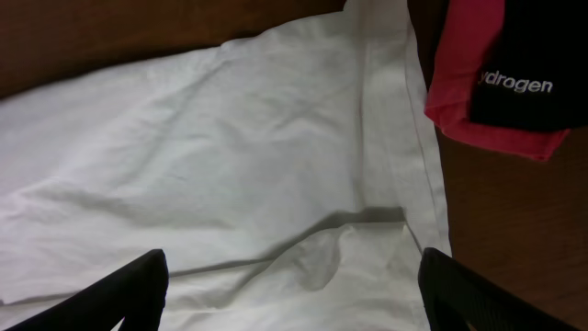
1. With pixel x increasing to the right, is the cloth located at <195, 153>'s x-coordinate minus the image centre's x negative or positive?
Negative
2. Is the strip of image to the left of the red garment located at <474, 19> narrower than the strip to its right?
No
